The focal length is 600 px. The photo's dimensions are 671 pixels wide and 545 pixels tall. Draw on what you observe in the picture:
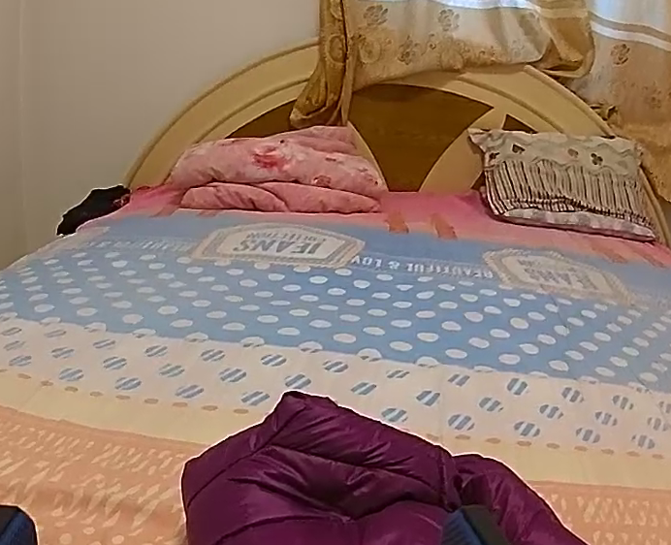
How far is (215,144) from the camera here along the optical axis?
1549mm

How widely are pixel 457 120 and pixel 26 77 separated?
61.68 inches

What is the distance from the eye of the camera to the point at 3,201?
196.2 centimetres

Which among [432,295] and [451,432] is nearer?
[451,432]

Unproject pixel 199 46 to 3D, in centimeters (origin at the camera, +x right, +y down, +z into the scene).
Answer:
(-43.4, -78.2, 190.9)

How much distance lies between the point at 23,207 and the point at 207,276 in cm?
160.1

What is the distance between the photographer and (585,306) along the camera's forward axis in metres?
0.880

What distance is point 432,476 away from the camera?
34.3 cm

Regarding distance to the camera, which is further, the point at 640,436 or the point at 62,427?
the point at 640,436

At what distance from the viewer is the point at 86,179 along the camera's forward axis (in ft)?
6.801

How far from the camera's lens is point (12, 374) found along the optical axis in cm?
50.3

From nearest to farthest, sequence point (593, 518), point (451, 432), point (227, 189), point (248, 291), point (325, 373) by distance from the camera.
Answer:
point (593, 518) < point (451, 432) < point (325, 373) < point (248, 291) < point (227, 189)

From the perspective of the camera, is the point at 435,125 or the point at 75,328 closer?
the point at 75,328

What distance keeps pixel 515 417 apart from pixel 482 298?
0.367 metres

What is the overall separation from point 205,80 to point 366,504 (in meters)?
1.853

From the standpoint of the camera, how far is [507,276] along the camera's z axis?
1009 millimetres

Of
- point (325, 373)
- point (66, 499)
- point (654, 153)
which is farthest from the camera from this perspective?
point (654, 153)

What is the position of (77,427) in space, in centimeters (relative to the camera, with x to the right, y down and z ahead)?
(-20.2, 12.0, 42.9)

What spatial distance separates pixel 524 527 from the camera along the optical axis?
0.325m

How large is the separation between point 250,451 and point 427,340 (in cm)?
38.6

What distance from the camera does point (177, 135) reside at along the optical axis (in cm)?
197.9

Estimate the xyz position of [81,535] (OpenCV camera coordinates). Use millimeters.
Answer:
(-147, 155, 307)

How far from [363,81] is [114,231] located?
39.16 inches
